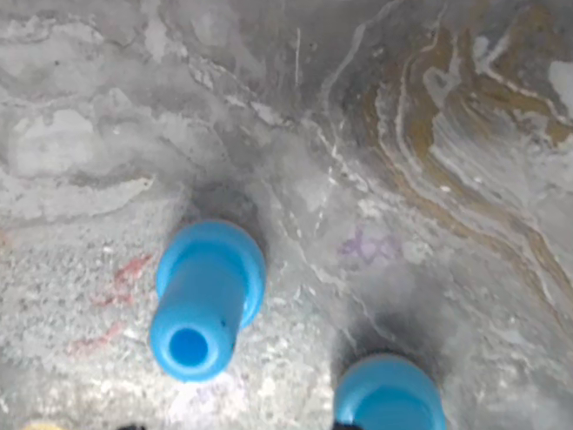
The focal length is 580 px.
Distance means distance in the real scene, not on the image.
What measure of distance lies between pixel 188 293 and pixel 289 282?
0.122ft

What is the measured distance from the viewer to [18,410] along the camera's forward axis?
0.169m

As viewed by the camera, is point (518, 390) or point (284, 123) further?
point (518, 390)

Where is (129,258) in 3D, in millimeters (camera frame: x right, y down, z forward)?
(-41, 10, 153)

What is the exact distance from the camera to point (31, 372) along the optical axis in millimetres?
165

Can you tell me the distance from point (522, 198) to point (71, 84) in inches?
4.38

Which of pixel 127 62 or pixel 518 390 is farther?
pixel 518 390

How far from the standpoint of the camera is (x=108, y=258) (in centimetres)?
15.3

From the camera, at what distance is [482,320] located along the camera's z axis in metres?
0.154

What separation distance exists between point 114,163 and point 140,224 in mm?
16

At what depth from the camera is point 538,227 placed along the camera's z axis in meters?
0.145

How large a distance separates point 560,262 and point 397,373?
46 millimetres

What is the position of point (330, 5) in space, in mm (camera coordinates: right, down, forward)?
(10, -45, 130)

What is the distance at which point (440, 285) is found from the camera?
15.1cm

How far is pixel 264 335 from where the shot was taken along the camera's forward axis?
0.158 m

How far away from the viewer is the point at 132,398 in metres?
0.166

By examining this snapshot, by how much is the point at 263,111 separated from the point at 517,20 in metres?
0.060

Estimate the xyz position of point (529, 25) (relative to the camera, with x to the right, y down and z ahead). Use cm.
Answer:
(5.4, -4.0, 13.0)

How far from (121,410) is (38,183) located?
0.063 m

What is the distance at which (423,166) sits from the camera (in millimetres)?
142
